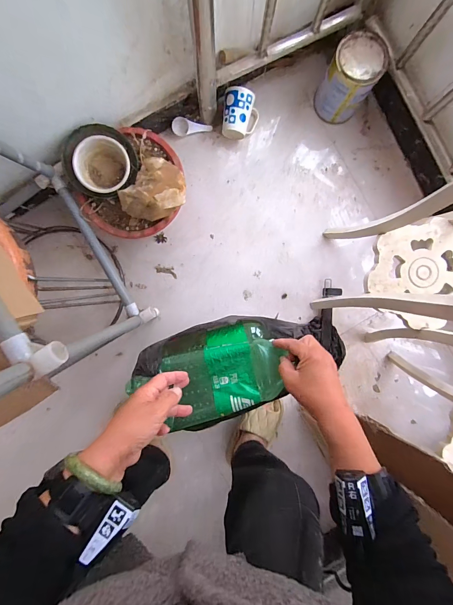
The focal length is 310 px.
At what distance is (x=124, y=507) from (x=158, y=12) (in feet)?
2.582

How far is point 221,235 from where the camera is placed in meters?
0.892

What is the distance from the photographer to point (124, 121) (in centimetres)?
78.5

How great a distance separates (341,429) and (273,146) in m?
0.774

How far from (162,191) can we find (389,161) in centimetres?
66.5

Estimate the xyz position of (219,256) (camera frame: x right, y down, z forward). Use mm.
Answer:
(-19, -134, 895)

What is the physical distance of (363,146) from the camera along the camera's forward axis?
889 millimetres

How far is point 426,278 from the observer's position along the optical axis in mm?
662

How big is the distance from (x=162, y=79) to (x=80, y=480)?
81.5 centimetres

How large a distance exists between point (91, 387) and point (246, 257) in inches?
23.78

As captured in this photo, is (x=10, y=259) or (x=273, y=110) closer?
(x=10, y=259)

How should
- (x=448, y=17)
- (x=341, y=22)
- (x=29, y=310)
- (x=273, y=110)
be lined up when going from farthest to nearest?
(x=273, y=110) > (x=341, y=22) > (x=448, y=17) > (x=29, y=310)

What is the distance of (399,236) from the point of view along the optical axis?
65.3 centimetres

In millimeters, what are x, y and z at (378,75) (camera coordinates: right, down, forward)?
(361, -537, 732)

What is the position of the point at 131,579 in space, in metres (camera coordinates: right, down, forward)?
(-0.084, 0.244, 0.272)

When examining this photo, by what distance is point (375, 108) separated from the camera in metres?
0.875

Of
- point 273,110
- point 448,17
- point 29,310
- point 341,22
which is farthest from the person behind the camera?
point 273,110

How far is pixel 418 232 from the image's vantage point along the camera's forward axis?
65.8 cm

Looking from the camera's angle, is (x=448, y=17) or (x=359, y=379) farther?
(x=359, y=379)

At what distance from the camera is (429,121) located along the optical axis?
73.8 centimetres

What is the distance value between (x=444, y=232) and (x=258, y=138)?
1.740ft

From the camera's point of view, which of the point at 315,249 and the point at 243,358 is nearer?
the point at 243,358

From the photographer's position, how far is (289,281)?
2.963 feet
